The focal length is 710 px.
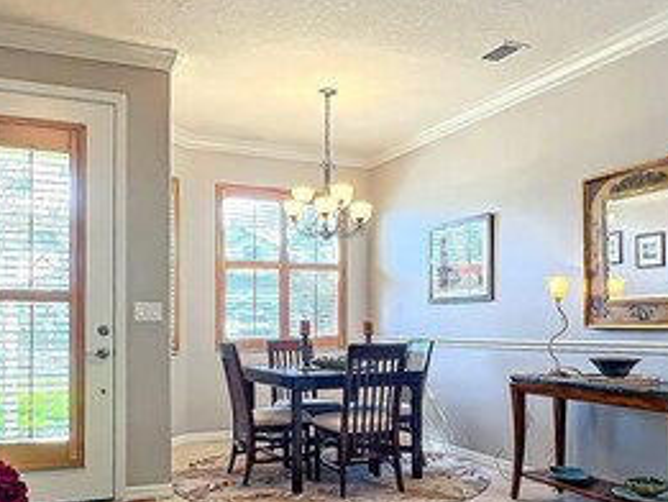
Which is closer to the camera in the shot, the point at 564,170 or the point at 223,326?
the point at 564,170

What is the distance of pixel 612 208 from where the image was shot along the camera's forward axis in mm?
4245

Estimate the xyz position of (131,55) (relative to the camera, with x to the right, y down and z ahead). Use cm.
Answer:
(-122, -116, 444)

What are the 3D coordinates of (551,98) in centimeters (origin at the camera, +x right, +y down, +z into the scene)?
(147, -100, 490)

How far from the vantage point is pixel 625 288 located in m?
4.10

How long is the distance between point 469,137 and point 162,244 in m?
2.69

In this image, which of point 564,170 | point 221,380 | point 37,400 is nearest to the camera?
point 37,400

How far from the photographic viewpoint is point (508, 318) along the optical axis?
5.21 m

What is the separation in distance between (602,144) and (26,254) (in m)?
3.49

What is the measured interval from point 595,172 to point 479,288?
1.39 m

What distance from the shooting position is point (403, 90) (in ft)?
17.4

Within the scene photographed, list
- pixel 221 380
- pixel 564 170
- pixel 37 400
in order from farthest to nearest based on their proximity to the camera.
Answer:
pixel 221 380 → pixel 564 170 → pixel 37 400

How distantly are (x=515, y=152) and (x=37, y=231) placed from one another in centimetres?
327

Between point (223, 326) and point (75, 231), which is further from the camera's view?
point (223, 326)

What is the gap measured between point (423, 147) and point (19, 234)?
358 centimetres

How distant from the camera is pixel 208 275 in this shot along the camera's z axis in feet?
21.2

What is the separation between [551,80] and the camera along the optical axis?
15.9 ft

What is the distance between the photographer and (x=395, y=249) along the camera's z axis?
6.78m

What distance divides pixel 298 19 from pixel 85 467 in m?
2.84

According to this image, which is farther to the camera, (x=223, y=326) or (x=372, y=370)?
(x=223, y=326)

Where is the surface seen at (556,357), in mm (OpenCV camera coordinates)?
(1490, 727, 4675)

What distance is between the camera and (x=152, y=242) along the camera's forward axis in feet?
14.4

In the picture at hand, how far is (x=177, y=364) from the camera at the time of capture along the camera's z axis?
624 cm
